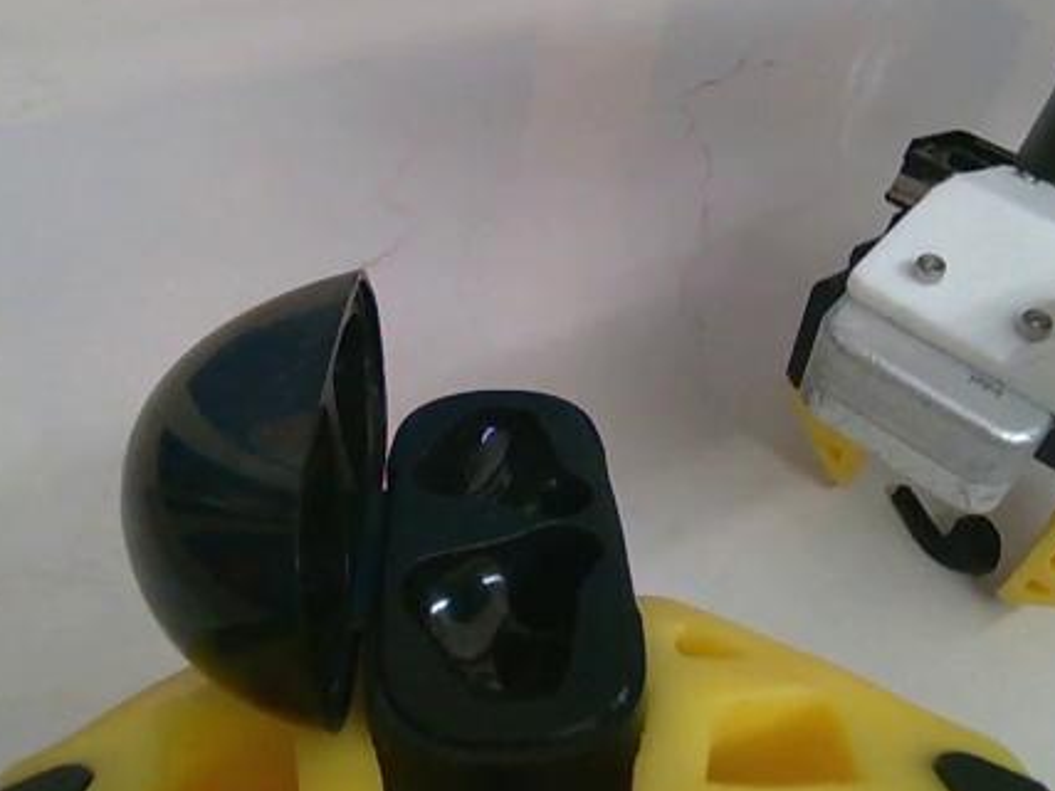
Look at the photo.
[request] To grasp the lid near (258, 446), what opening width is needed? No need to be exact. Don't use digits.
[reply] two centimetres
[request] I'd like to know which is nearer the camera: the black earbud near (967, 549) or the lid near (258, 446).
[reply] the lid
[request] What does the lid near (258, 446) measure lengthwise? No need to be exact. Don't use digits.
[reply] three centimetres
